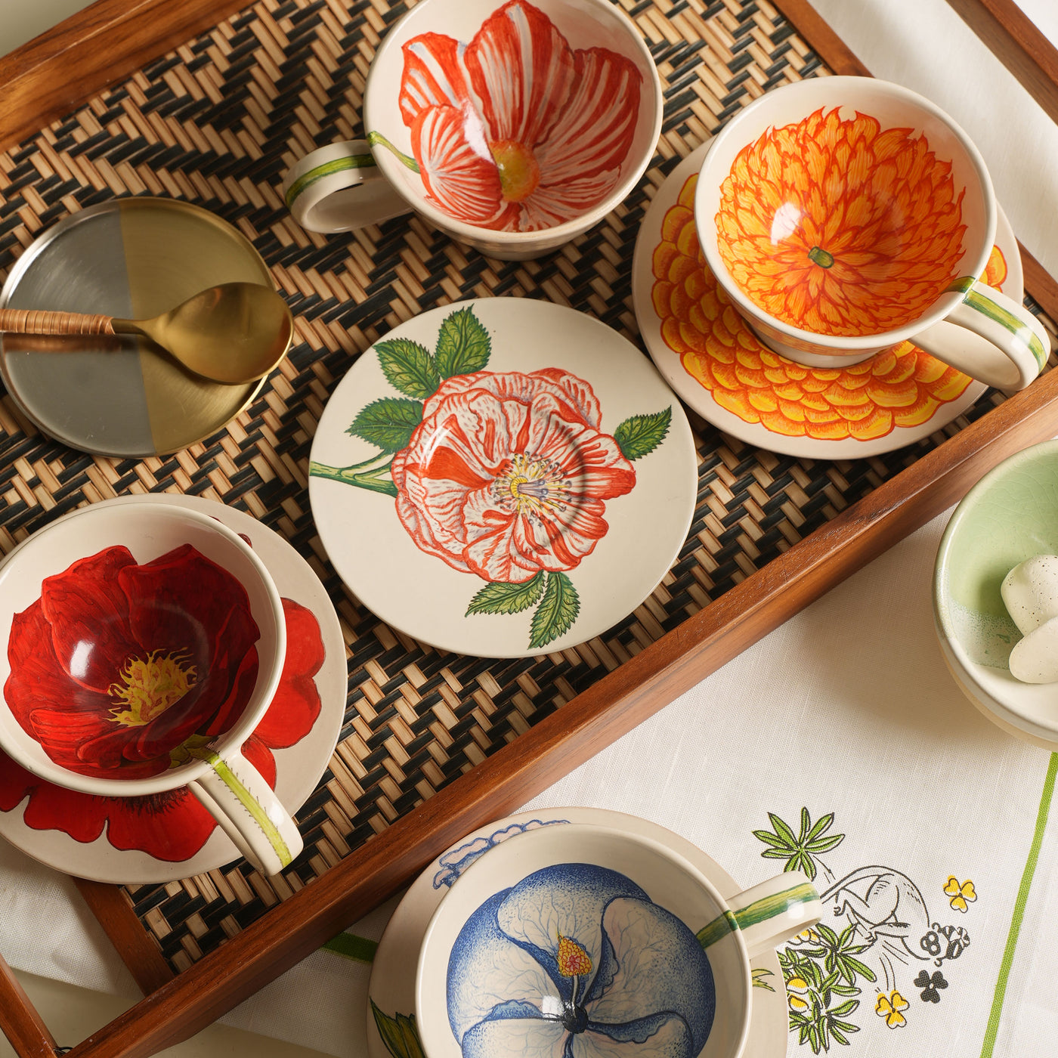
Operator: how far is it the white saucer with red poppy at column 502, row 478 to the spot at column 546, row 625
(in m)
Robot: 0.063 m.
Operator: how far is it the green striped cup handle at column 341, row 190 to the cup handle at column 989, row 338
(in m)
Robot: 0.248 m.
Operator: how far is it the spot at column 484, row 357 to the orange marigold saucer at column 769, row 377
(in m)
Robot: 0.111 m.
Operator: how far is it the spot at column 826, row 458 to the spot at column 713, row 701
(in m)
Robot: 0.110 m.
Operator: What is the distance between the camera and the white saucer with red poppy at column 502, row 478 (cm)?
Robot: 62.5 cm.
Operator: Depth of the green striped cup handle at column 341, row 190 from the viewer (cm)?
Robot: 61.7 cm.
